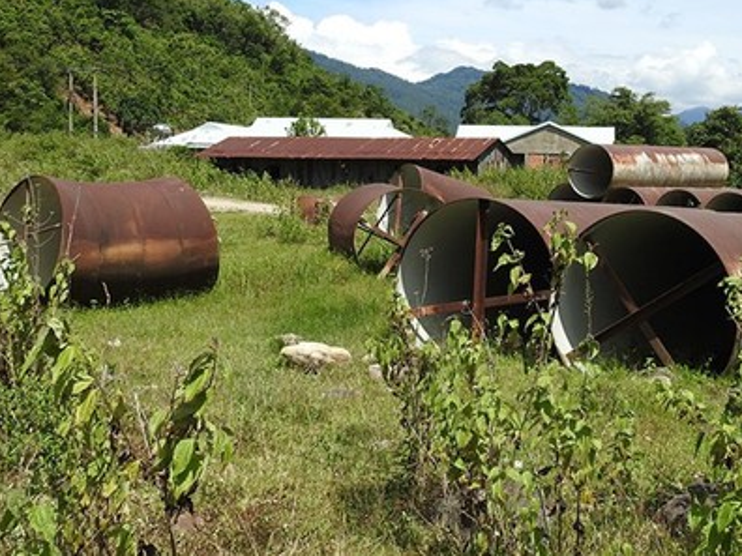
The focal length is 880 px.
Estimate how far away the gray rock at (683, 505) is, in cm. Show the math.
Edges: (707, 479), (664, 526)
Real span ≈ 29.2 cm
Span in pixels = √((707 - 664)² + (526 - 479)²) = 64 px
Distance from the camera = focal length × real span / span in pixels = 880 × 29.2 / 64 = 401.5 cm
